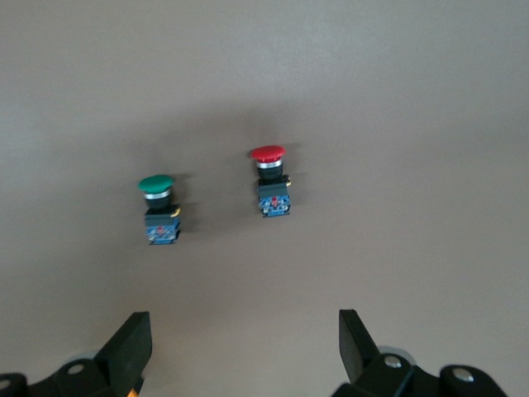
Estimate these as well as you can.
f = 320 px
Question: From fingertips to the green-capped button near (157, 184), what's the distance, in meters? Roughly is fine.
Answer: 0.25

Question: Move the end effector until it points at the red button near (265, 153) — how far in each direction, sideways and vertical, in meters? Roughly is fine.
Answer: right 0.01, up 0.09

Question: How much more must the gripper move forward for its fingers to be level with the red button near (265, 153), in meters? Roughly is fine.
Answer: 0.21

